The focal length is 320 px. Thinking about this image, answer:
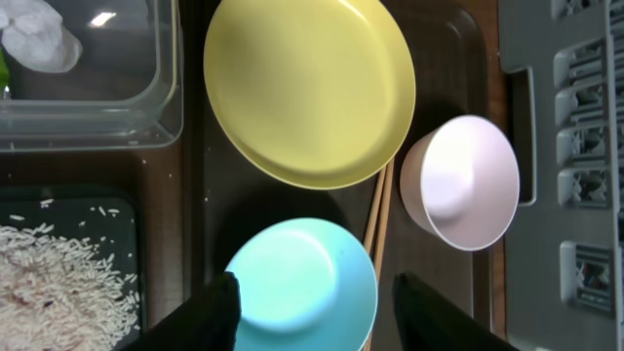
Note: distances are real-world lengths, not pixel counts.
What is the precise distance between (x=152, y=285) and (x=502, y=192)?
12.36 inches

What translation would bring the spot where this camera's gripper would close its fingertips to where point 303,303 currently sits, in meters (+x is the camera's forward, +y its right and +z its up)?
(0.170, -0.008, -0.073)

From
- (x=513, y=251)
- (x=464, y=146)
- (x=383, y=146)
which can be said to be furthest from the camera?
(x=513, y=251)

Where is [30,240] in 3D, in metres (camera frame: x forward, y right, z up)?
(0.200, -0.181, -0.041)

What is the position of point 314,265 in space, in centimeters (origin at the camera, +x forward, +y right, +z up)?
(26.9, 0.0, -7.6)

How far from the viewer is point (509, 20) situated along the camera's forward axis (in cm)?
35.6

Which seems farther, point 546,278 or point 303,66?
point 546,278

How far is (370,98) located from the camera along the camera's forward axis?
29.6 centimetres

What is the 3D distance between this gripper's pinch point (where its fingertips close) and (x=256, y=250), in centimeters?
16.5

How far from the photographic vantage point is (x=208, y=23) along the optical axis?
9.61 inches

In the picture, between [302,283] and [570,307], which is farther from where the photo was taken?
[570,307]

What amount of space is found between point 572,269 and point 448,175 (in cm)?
14.3

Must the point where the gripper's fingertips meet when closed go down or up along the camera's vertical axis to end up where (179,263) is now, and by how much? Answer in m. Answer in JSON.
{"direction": "down", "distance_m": 0.031}

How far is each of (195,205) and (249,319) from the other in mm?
99

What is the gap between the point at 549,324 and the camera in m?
0.32

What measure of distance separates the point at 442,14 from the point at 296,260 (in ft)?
0.96

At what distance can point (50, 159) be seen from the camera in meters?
0.20

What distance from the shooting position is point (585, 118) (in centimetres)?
29.2

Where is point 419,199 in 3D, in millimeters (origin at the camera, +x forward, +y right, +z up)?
(266, 89, -20)

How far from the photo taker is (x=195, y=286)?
0.24m

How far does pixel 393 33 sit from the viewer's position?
28.6 cm

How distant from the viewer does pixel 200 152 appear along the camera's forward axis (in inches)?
9.43

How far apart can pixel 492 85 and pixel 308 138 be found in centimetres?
23.8

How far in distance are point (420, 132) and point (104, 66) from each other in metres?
0.28

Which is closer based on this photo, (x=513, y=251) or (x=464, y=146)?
(x=464, y=146)

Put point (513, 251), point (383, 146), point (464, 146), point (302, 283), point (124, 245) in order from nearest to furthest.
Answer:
point (124, 245) → point (302, 283) → point (383, 146) → point (464, 146) → point (513, 251)

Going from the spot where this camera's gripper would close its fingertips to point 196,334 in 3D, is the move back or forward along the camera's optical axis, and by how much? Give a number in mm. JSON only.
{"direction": "back", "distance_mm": 33}
